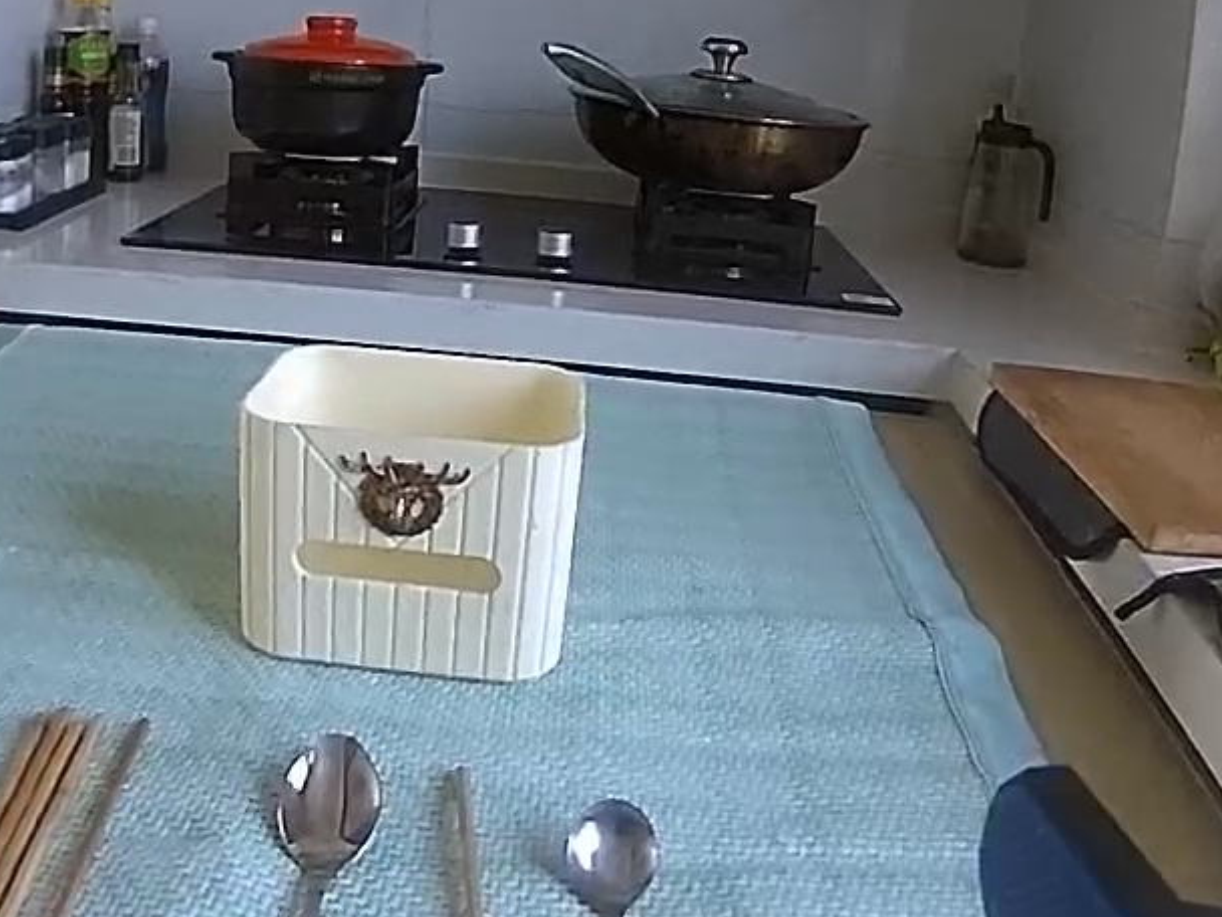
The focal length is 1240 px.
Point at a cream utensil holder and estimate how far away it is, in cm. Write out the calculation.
Location: (402, 485)
Opposite edges: (243, 497), (573, 527)
Apparent size = √((573 - 243)² + (527 - 497)²) = 331 px
Physical size ≈ 15.4 cm
Depth = focal length × physical size / apparent size = 1240 × 15.4 / 331 = 57.7 cm
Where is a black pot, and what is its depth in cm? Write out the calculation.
Location: (336, 85)
Opposite edges: (232, 87), (421, 87)
Apparent size = 421 - 232 = 189 px
Physical size ≈ 20.0 cm
Depth = focal length × physical size / apparent size = 1240 × 20.0 / 189 = 131.2 cm
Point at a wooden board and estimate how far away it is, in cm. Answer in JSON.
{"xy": [1194, 475], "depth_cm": 68.6}
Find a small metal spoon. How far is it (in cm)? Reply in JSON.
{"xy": [324, 803], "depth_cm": 46.4}
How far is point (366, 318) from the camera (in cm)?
105.5
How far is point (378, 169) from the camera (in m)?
1.304
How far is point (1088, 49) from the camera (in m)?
1.234
